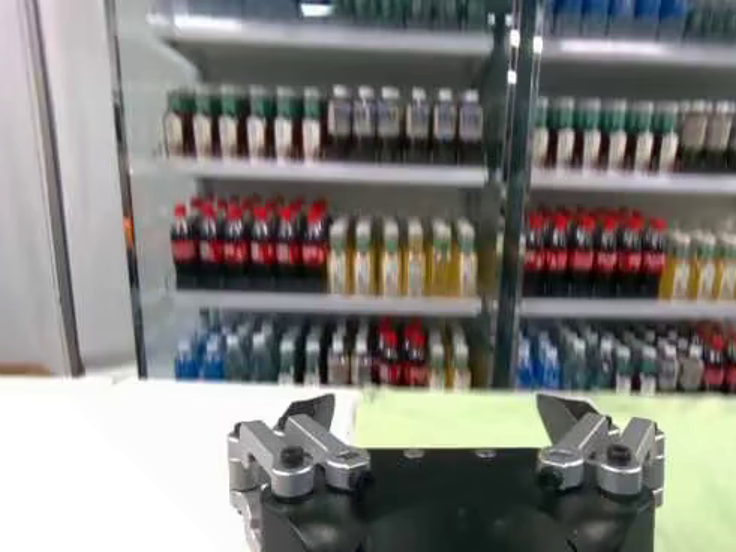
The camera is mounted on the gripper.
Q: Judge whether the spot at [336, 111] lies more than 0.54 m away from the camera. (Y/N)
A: Y.
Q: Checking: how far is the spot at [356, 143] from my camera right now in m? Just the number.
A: 1.27
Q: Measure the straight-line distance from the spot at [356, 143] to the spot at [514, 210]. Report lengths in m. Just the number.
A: 0.44
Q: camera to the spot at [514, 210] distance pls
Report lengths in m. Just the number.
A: 1.21
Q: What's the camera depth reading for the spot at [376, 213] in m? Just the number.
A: 1.37
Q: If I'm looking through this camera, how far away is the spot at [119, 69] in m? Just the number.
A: 1.19
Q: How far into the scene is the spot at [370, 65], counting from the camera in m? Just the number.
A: 1.28
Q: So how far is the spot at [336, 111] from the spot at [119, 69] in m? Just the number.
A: 0.50
